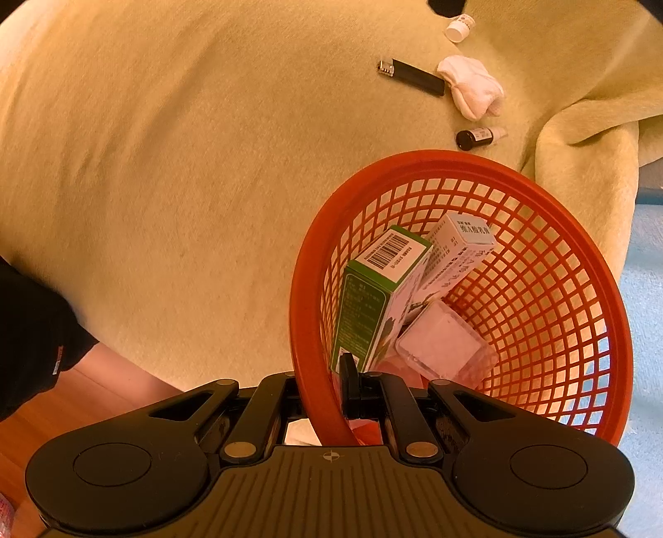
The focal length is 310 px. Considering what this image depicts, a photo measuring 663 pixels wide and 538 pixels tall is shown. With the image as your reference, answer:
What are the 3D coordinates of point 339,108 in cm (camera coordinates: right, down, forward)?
(0.5, -15.9, 26.3)

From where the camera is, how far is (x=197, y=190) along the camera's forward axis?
0.235 metres

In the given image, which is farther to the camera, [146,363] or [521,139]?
[521,139]

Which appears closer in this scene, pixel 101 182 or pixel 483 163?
pixel 483 163

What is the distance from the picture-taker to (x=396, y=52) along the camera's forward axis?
10.73 inches

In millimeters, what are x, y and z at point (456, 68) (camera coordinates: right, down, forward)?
(136, -232, 266)

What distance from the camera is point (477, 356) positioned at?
8.94 inches

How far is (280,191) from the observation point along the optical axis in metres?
0.257

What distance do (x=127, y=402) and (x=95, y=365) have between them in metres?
0.132

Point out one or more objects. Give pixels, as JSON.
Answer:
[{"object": "orange basket", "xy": [588, 265]}]

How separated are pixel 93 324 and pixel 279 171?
0.746ft

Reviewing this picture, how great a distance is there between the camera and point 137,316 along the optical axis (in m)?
0.230

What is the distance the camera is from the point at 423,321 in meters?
0.235

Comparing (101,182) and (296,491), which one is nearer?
(296,491)

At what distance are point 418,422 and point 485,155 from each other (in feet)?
1.152

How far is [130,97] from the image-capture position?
0.658 feet

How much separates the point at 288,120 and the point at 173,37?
0.155 m

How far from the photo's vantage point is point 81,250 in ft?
0.679
